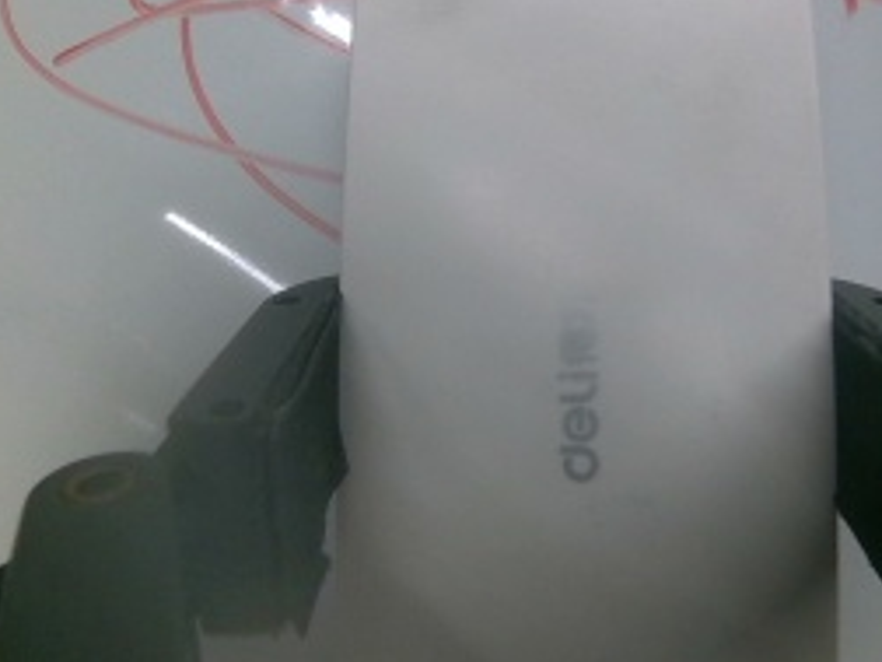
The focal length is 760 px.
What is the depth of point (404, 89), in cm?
9.5
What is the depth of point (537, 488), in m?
0.087
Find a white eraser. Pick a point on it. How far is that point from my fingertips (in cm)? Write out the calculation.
Where the fingertips would meet: at (566, 327), depth ≈ 11.2 cm
White eraser: at (586, 502), depth ≈ 8.6 cm
Forward = object depth − fingertip depth = 8.6 − 11.2 = -2.6 cm
Right of the fingertips ≈ 0.0 cm
Down from the fingertips ≈ 1.8 cm
Distance = √(forward² + right² + down²) = √((-2.6)² + 0.0² + 1.8²) = 3.2 cm
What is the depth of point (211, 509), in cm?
6.9
